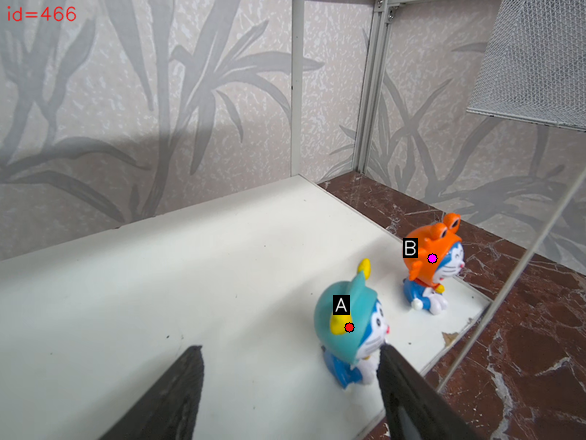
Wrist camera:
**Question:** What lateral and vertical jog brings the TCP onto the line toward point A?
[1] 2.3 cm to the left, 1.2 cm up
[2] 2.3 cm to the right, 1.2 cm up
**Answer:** 2

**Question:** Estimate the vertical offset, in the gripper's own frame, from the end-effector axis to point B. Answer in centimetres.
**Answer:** 1.8 cm up

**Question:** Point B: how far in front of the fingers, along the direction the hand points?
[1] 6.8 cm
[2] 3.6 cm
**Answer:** 2

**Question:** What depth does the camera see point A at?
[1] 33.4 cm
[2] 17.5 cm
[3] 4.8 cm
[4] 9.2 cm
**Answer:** 4

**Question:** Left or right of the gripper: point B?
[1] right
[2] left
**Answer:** 1

